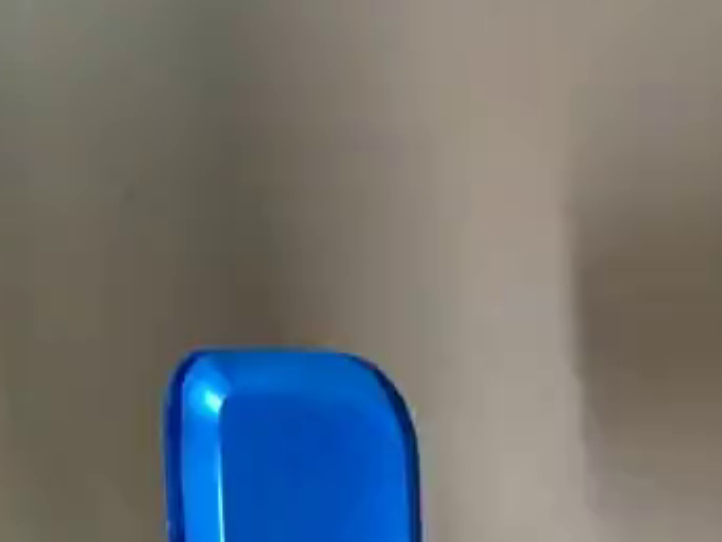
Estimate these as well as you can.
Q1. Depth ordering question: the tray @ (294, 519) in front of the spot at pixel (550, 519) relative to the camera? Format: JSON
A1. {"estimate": true}

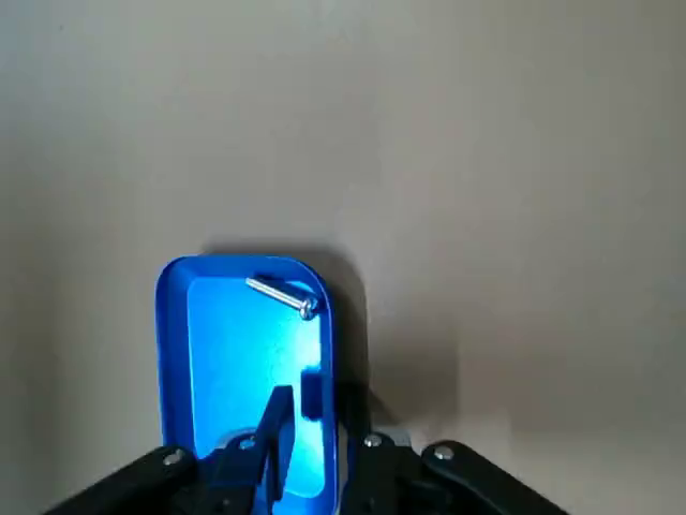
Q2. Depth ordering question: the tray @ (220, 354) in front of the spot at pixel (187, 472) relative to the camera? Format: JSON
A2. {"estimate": false}

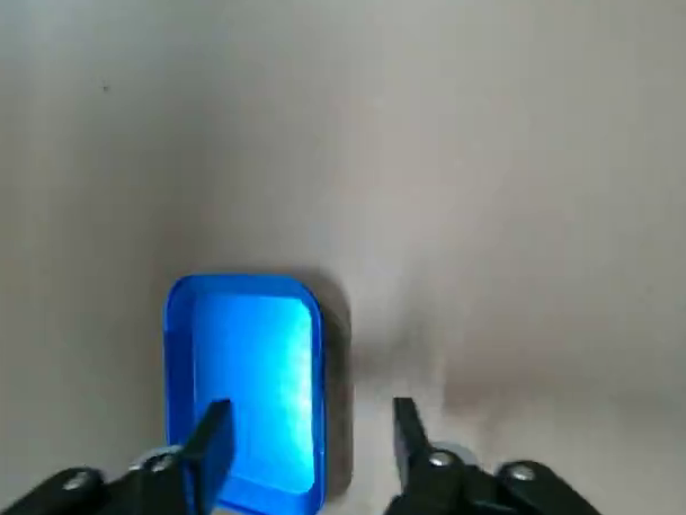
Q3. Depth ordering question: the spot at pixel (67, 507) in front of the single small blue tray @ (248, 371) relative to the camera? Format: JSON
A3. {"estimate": true}

